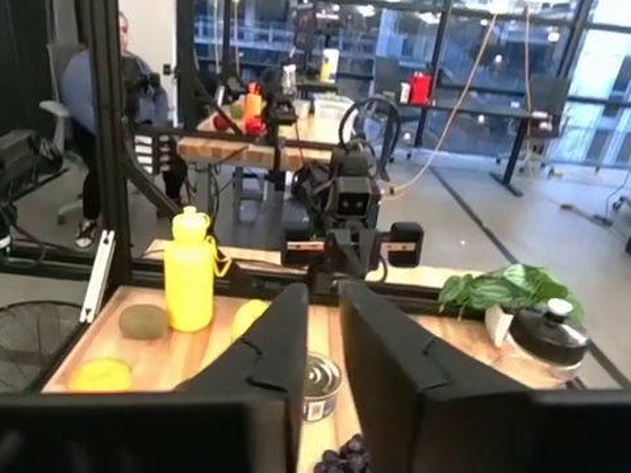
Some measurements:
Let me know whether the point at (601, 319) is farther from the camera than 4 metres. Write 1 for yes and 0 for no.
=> 0
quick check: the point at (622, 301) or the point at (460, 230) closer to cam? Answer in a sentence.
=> In the comparison between the point at (622, 301) and the point at (460, 230), the closer to the camera is the point at (622, 301).
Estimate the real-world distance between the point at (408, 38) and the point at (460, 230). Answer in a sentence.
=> The point at (460, 230) lies at a distance from the point at (408, 38) of about 2.13 metres.
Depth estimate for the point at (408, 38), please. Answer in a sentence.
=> The z-distance from the camera to the point at (408, 38) is 4.32 metres.
